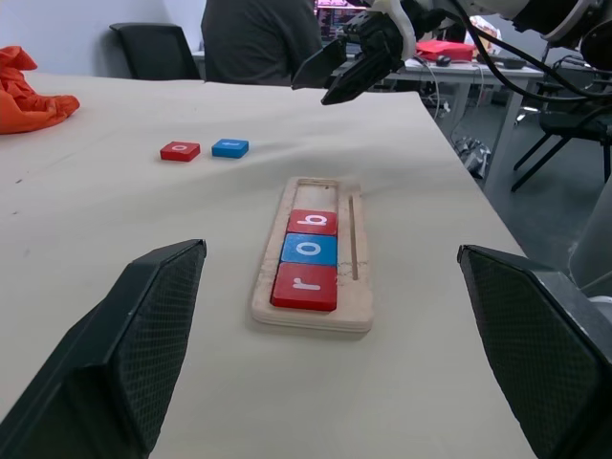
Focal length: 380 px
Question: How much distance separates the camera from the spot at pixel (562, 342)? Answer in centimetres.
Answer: 6.2 centimetres

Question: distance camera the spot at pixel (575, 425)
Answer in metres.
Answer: 0.060 metres

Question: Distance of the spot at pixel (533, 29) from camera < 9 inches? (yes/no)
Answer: no

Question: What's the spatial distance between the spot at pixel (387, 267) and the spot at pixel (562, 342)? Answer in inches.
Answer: 6.1 inches

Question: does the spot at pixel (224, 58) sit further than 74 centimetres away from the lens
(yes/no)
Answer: yes

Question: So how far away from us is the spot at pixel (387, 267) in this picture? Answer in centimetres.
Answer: 21.6 centimetres

